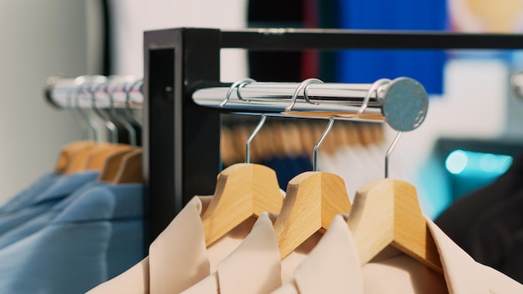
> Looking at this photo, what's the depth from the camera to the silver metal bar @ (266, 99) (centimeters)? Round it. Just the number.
88
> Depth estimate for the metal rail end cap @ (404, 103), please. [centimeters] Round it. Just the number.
77
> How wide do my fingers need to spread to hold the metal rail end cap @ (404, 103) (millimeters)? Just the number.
37
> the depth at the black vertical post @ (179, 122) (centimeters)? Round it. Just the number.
100
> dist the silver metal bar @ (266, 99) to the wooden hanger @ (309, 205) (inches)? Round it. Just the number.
4
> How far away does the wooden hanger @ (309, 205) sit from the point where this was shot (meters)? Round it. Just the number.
0.84
